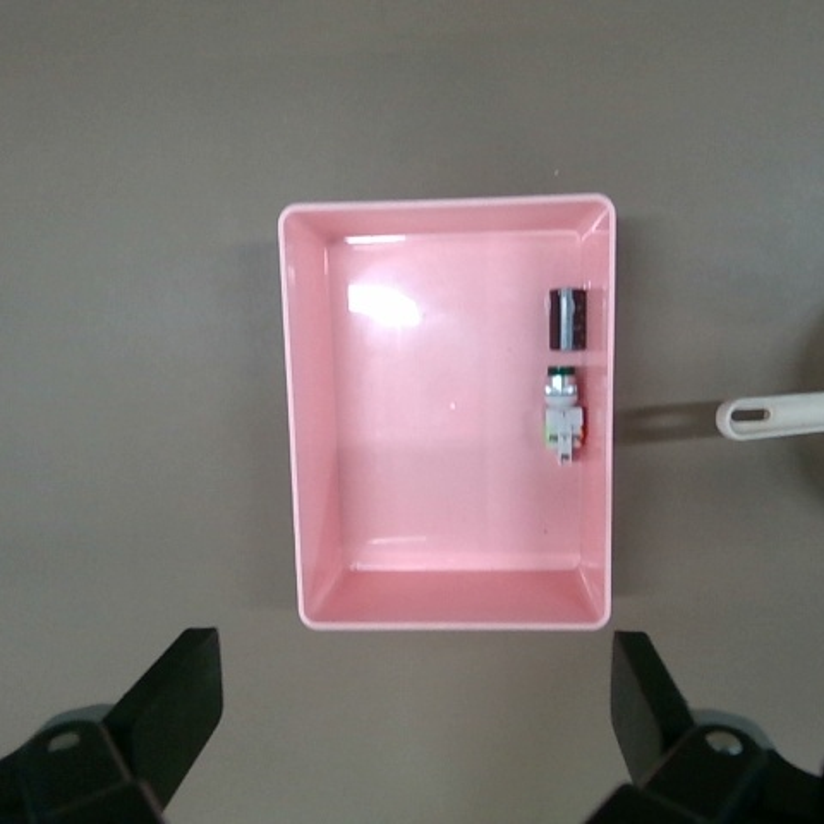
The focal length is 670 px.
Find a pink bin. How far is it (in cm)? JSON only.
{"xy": [440, 519], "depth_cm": 60.6}
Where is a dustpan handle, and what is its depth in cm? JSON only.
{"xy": [775, 412], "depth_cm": 53.7}
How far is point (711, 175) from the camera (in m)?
0.561
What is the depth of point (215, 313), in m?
0.591
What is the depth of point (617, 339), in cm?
58.1
